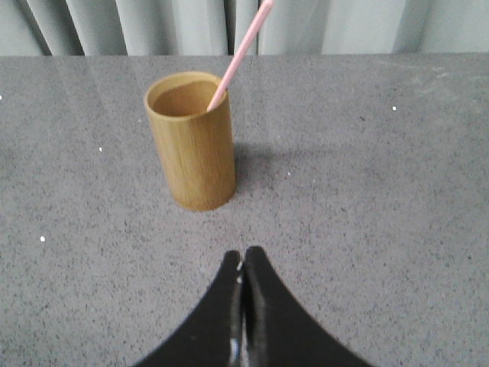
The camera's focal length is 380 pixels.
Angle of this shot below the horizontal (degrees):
46°
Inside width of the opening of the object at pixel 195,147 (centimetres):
7.6 centimeters
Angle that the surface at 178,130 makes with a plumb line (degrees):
1°
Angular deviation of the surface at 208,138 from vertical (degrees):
1°
